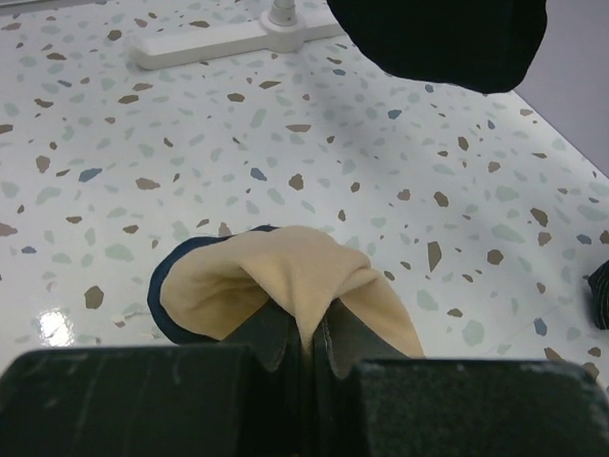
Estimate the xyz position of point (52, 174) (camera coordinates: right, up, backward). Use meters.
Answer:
(-0.229, 0.049, -0.365)

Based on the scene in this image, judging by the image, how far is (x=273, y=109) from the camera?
0.444m

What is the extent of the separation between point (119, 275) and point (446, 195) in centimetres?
31.5

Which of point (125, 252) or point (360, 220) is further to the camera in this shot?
point (360, 220)

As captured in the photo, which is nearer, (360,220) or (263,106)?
(360,220)

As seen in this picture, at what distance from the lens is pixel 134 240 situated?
1.119ft

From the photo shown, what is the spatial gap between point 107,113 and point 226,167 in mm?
138

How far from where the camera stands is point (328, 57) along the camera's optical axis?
1.653 feet

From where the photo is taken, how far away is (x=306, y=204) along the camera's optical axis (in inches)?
15.04

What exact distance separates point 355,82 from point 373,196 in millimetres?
171

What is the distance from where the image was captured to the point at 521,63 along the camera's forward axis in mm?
264

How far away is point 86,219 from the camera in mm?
346

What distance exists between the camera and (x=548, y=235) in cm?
39.9

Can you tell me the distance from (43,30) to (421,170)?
459 mm

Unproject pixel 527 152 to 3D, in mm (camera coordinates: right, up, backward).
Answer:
(259, 88, -459)

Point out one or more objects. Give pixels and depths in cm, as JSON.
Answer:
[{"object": "beige underwear", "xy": [293, 287], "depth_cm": 11.3}]

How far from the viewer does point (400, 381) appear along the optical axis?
0.032m

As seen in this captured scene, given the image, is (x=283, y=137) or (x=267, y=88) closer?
(x=283, y=137)
